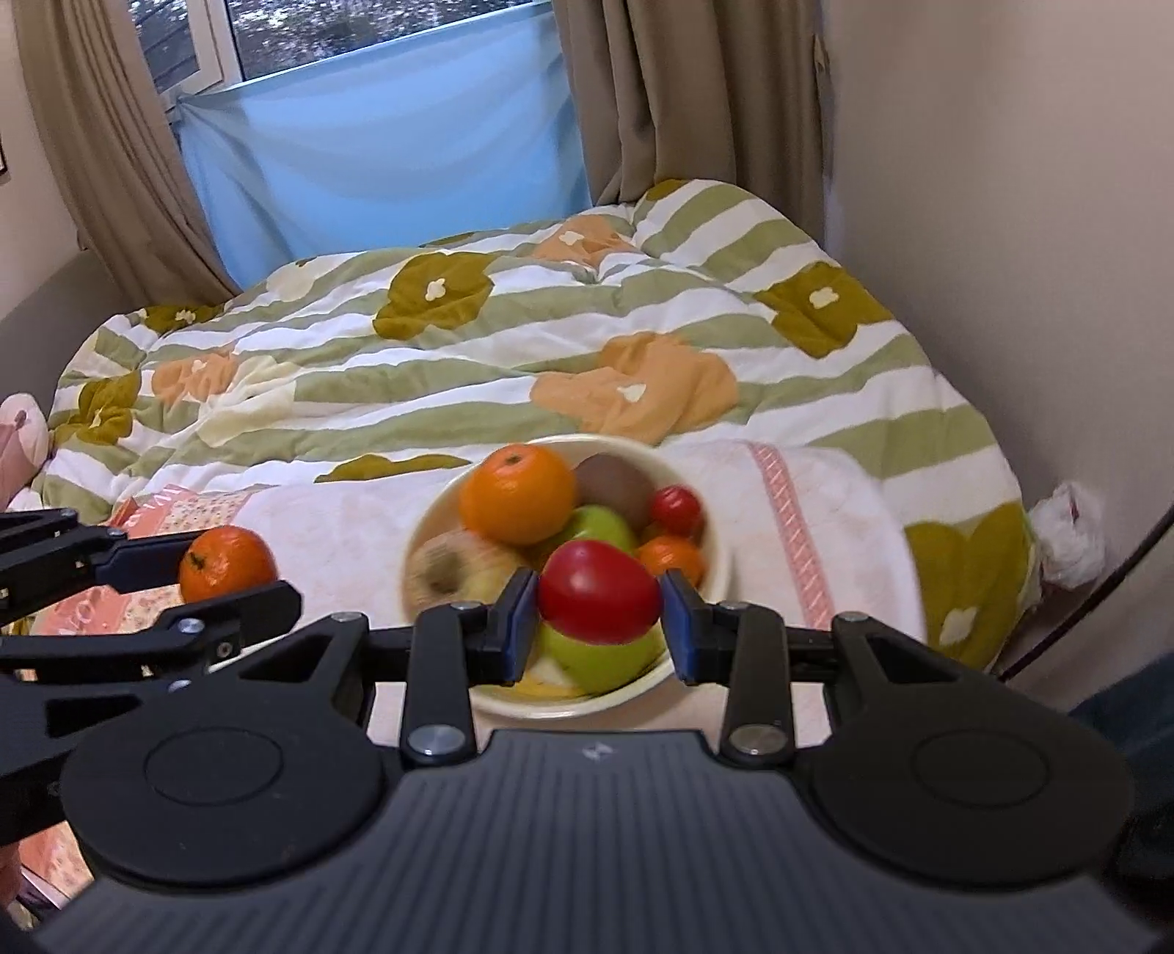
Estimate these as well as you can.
Prompt: If the small tomato at (677, 510) and the speckled apple traded places, would the small tomato at (677, 510) then be on the right or left of the speckled apple in the photo?
Response: Left.

Prompt: The arm nudges the small tomato at (677, 510) directly toward the speckled apple. In which image direction does the small tomato at (677, 510) move, right or left?
Response: Left.

Prompt: Adding atmospheric haze in post, where far objects fade toward gray, which of the speckled apple or the red tomato at (599, 591) would keep more of its original color?
Response: The red tomato.

